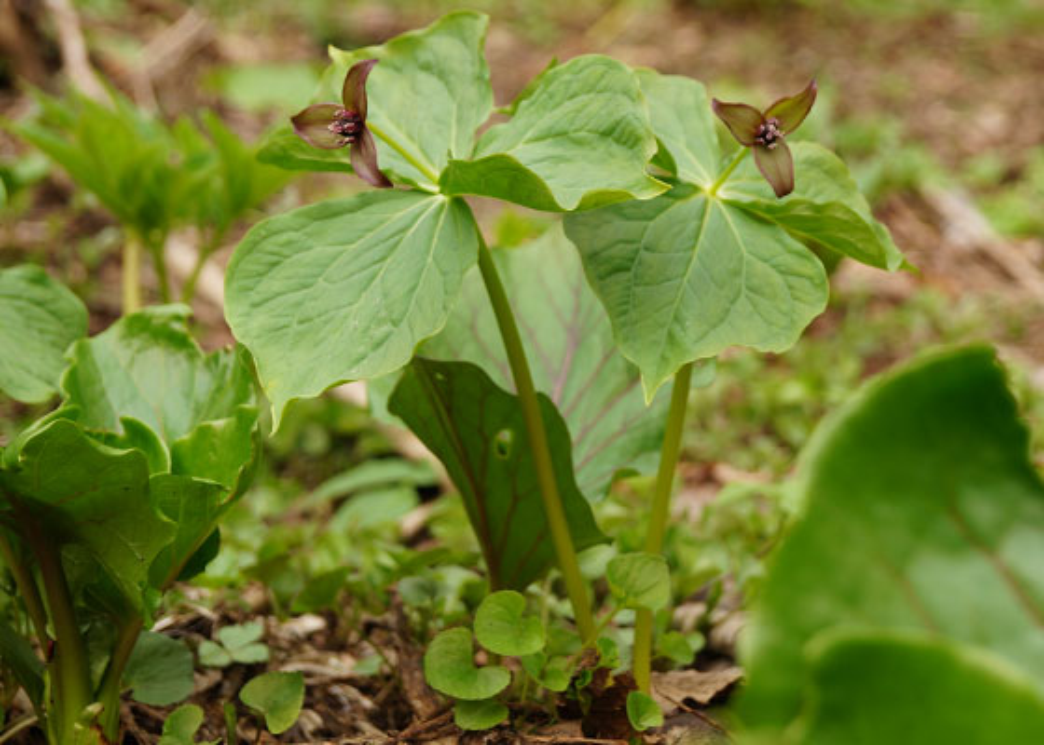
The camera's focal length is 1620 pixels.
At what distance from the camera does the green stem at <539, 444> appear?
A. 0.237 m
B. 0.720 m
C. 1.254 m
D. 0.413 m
B
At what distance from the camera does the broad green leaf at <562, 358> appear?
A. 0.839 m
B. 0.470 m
A
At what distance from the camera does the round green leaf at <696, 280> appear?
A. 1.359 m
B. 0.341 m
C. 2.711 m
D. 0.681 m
D
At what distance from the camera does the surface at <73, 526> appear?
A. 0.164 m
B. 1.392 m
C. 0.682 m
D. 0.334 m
C
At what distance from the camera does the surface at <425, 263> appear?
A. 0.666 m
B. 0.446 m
A
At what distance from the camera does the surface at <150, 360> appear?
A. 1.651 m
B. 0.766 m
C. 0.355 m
B
